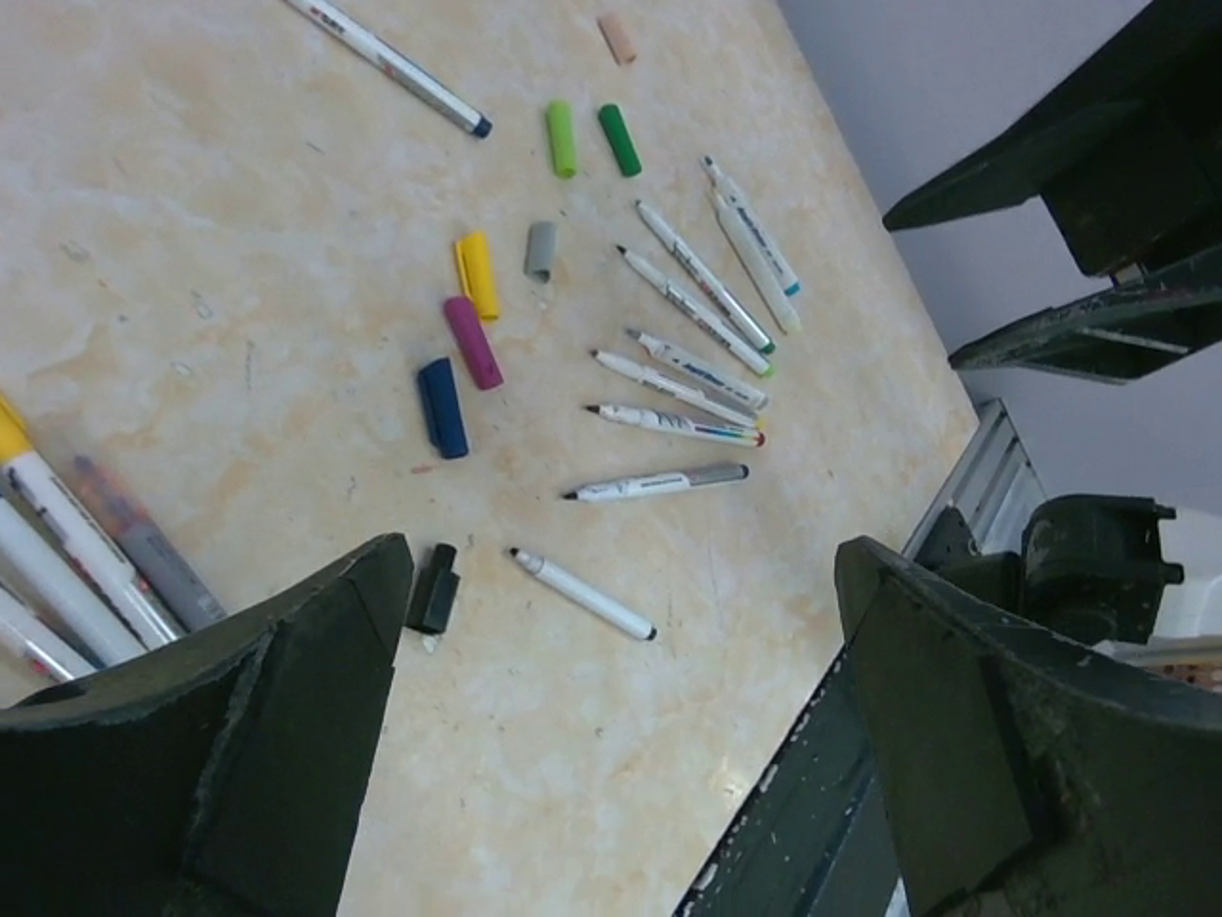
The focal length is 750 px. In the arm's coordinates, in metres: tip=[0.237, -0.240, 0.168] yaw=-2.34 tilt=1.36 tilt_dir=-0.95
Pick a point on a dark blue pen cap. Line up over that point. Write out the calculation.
Dark blue pen cap: at (440, 396)
Where the gripper would land: (349, 657)
Error right in the image ≈ 0.017 m
Error up in the image ≈ 0.104 m
Image right, in the arm's axes = (cos(yaw), sin(yaw)) = (cos(-2.34), sin(-2.34)) = (-0.696, -0.718)
Image up, in the arm's axes = (-sin(yaw), cos(yaw)) = (0.718, -0.696)
Move = error right × image right + error up × image up = 0.017 × (-0.696, -0.718) + 0.104 × (0.718, -0.696) = (0.063, -0.085) m
Goal = tip + move = (0.237, -0.240) + (0.063, -0.085) = (0.300, -0.325) m
Length of the move = √(0.063² + (-0.085)²) = 0.106 m
Lined up before moving (within 0.02 m)? 0.106 ≥ 0.02, so no
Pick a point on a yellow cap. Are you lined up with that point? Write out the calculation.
Yellow cap: at (472, 256)
Where the gripper would land: (349, 657)
Error right in the image ≈ 0.023 m
Error up in the image ≈ 0.177 m
Image right, in the arm's axes = (cos(yaw), sin(yaw)) = (cos(-2.34), sin(-2.34)) = (-0.696, -0.718)
Image up, in the arm's axes = (-sin(yaw), cos(yaw)) = (0.718, -0.696)
Move = error right × image right + error up × image up = 0.023 × (-0.696, -0.718) + 0.177 × (0.718, -0.696) = (0.111, -0.140) m
Goal = tip + move = (0.237, -0.240) + (0.111, -0.140) = (0.348, -0.380) m
Length of the move = √(0.111² + (-0.140)²) = 0.179 m
Lined up (within 0.02 m)? 0.179 ≥ 0.02, so no
